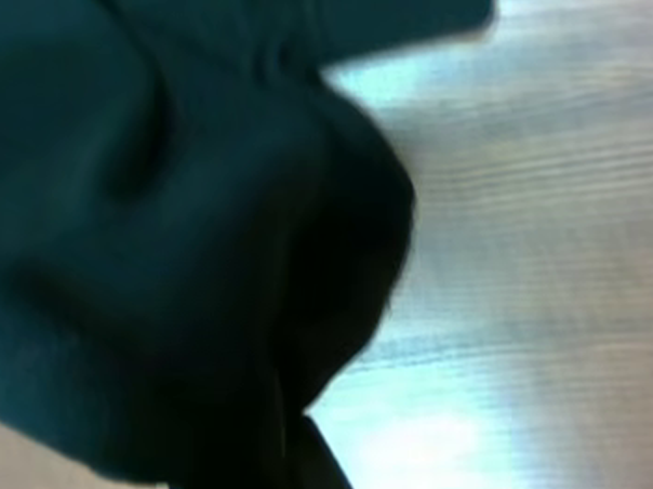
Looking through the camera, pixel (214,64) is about 0.23 metres away.
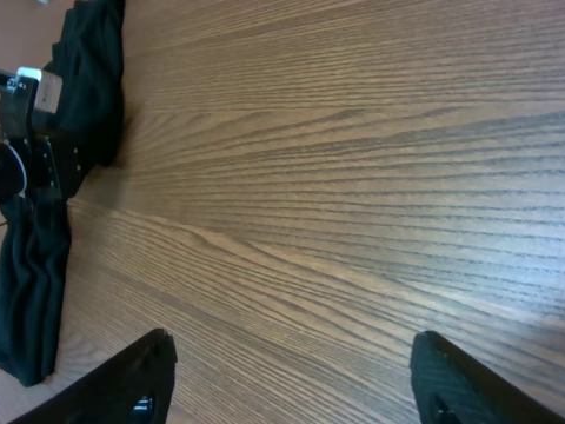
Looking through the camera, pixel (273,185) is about 0.33 metres away.
